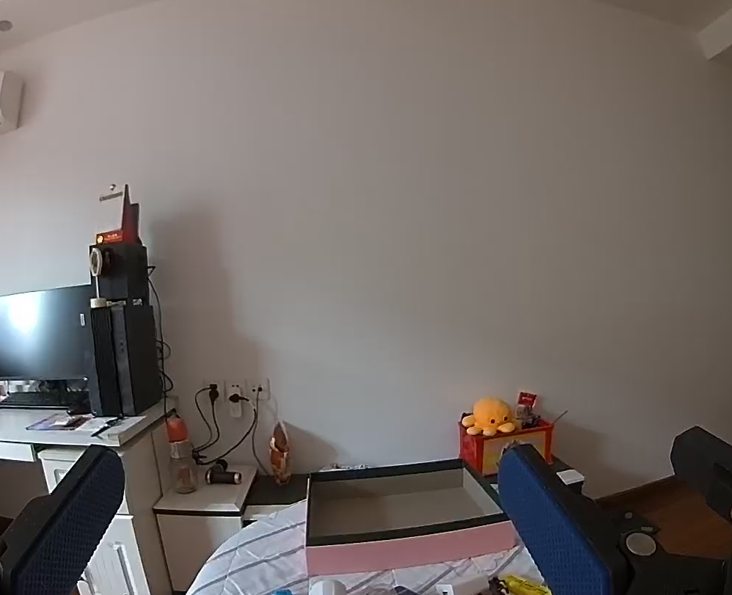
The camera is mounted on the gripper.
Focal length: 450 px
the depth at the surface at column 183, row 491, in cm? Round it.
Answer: 134 cm
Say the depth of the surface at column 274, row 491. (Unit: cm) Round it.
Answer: 146 cm
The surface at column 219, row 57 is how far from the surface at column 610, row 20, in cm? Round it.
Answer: 209 cm
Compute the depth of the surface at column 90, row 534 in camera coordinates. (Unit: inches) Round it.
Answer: 3 in
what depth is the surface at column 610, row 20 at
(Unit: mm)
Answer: 1909 mm
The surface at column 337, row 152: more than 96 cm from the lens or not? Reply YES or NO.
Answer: YES
